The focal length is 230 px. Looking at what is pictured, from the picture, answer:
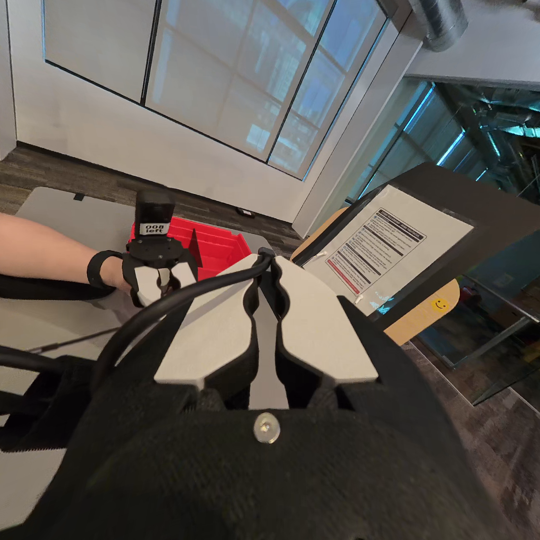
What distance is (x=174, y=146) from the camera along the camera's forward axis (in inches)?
101.74

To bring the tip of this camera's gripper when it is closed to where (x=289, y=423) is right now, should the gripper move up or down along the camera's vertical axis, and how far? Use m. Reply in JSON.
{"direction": "down", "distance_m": 0.041}

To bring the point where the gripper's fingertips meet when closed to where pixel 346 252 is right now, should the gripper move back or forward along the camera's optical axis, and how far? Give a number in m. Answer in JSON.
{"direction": "forward", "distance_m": 0.396}

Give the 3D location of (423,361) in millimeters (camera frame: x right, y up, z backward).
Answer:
(1588, -946, -2341)

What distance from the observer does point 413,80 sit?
9.440 ft

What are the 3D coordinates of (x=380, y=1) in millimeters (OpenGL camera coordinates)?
(1222, 2982, -2514)

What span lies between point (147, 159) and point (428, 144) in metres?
4.829

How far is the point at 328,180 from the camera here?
3472mm

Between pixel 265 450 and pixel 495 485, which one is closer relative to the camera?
pixel 265 450

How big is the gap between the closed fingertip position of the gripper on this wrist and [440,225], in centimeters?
44.0

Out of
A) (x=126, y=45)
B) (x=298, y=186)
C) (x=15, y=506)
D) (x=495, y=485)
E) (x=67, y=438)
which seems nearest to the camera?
(x=67, y=438)

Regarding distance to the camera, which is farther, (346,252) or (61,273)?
(346,252)

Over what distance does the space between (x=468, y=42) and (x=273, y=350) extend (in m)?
3.670

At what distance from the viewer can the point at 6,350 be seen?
8.0cm

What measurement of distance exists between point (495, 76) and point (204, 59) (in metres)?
2.788

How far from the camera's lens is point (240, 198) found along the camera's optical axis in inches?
131.49

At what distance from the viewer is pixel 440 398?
194.9cm

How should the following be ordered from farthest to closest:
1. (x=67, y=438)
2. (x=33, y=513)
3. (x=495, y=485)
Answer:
(x=495, y=485)
(x=67, y=438)
(x=33, y=513)

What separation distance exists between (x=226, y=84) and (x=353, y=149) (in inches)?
71.07

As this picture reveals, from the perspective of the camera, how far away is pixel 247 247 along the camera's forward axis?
0.667 meters

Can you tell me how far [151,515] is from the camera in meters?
0.039

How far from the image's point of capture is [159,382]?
2.50 inches

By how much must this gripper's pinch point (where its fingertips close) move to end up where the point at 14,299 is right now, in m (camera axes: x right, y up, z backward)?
(-0.418, -0.056, -0.227)

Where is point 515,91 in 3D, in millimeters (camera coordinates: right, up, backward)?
(2756, 2002, -2542)

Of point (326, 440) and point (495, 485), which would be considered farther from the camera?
point (495, 485)

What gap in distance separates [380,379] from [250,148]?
3.372 m

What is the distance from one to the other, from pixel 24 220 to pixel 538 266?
627.2 centimetres
